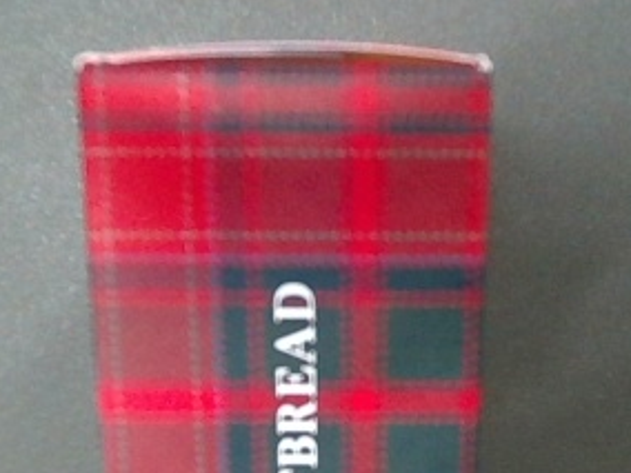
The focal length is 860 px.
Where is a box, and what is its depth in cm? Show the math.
Pixel: (289, 360)
Edges: (105, 456), (476, 456)
Size in pixels = 476 - 105 = 371 px
Actual size ≈ 3.7 cm
Depth = focal length × actual size / size in pixels = 860 × 3.7 / 371 = 8.6 cm
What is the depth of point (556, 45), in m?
0.180
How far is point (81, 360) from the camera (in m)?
0.190
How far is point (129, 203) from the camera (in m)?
0.080
